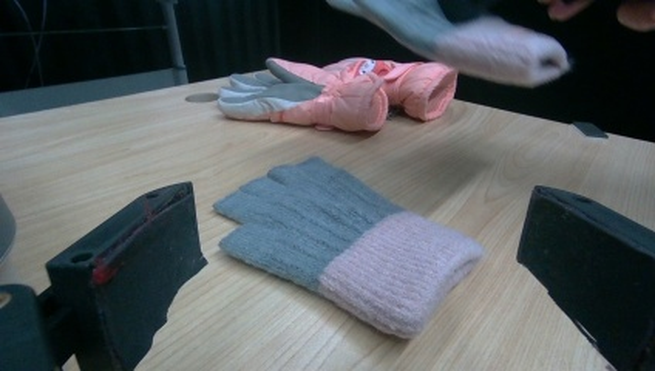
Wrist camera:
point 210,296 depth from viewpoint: 16.7 centimetres
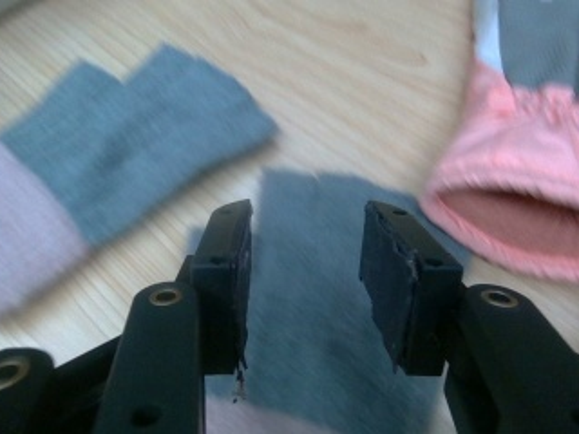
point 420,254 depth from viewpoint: 7.6 centimetres
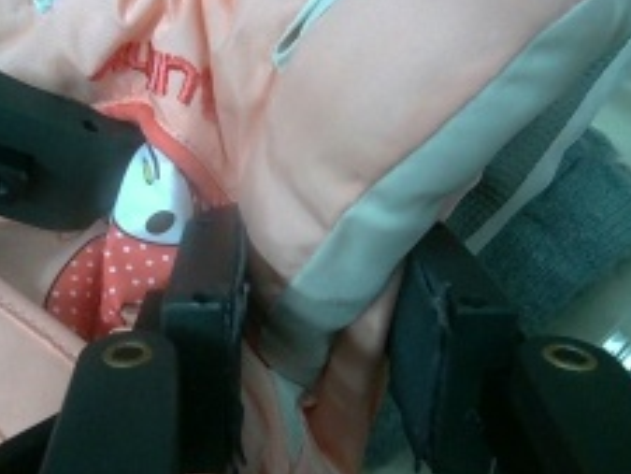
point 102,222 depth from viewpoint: 9.4 centimetres
